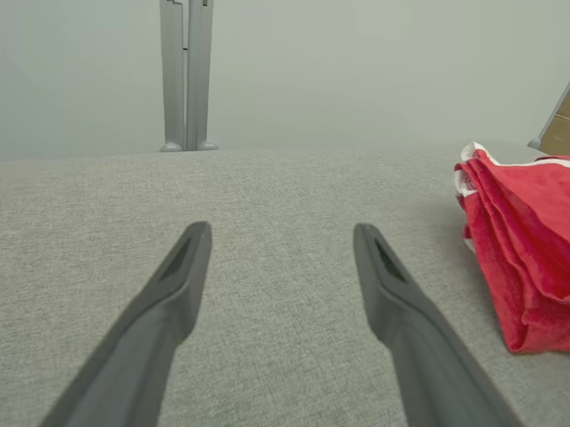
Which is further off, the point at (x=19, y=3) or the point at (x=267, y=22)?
The point at (x=267, y=22), I'd say.
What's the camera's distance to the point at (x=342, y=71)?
About 27.2 inches from the camera.
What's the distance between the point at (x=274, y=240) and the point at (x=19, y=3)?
Straight line: 19.6 inches.
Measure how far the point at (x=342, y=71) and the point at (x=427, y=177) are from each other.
Estimated: 15.4 inches.
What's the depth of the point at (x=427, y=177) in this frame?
Close to 15.0 inches.
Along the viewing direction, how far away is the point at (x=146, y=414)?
Maybe 2.5 inches.
